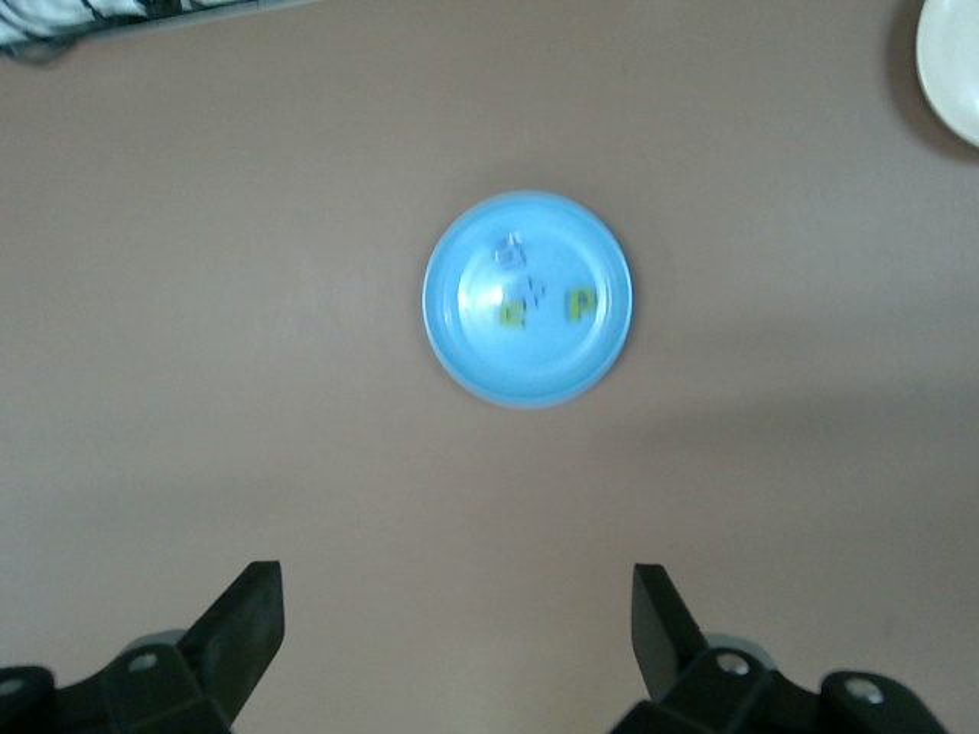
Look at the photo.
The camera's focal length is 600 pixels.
[request] narrower than 0.4 m, the blue plate? Return JSON.
[reply] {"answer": true}
[request] depth of the blue plate
In meters, please. Return JSON.
[reply] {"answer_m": 0.581}
